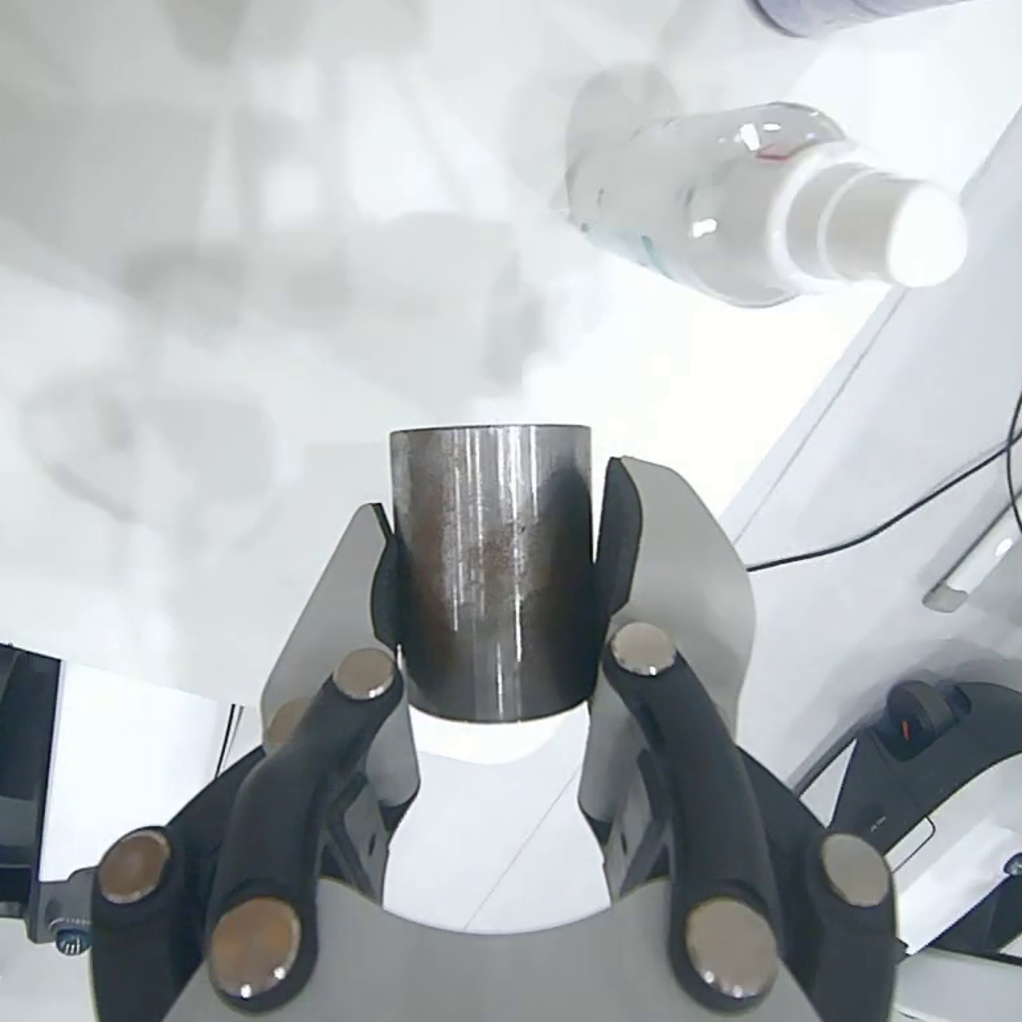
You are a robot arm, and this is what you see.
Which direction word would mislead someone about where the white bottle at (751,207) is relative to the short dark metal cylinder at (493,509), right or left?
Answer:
Left.
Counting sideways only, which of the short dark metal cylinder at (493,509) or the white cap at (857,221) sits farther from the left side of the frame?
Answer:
The white cap.
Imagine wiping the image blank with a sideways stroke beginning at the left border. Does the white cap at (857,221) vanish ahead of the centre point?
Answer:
No.
